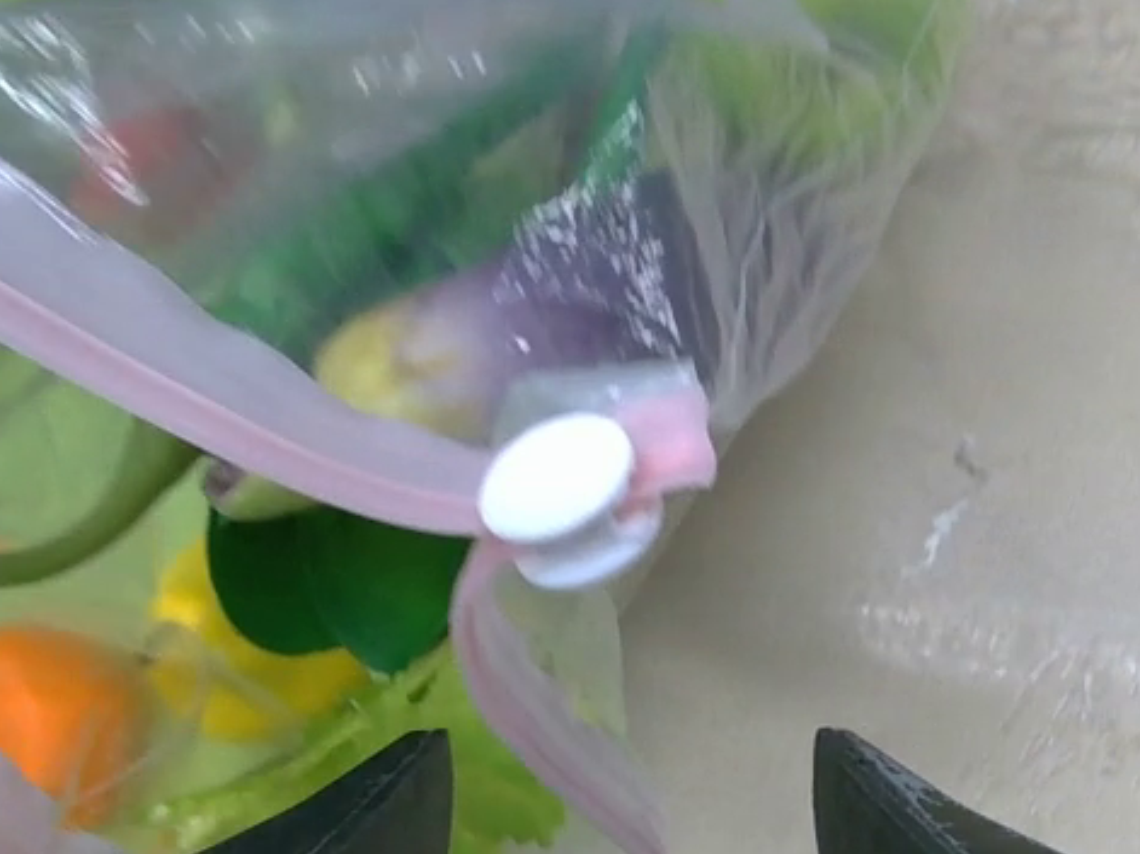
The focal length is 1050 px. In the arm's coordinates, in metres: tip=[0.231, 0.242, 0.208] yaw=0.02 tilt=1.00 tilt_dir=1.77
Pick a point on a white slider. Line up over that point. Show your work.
White slider: at (560, 480)
Where the gripper would land: (794, 744)
Offset right in the image ≈ 0.009 m, ignoring height (the point only appears left of the landing spot because of the viewpoint)
Offset up in the image ≈ 0.025 m
Image right, in the arm's axes = (cos(yaw), sin(yaw)) = (cos(0.02), sin(0.02)) = (1.000, 0.020)
Image up, in the arm's axes = (-sin(yaw), cos(yaw)) = (-0.020, 1.000)
Move = offset right × image right + offset up × image up = 0.009 × (1.000, 0.020) + 0.025 × (-0.020, 1.000) = (0.008, 0.025) m
Goal = tip + move = (0.231, 0.242) + (0.008, 0.025) = (0.239, 0.267) m
Distance to move = √(0.008² + 0.025²) = 0.026 m
Lined up before the move (within 0.02 m)? 0.026 ≥ 0.02, so no
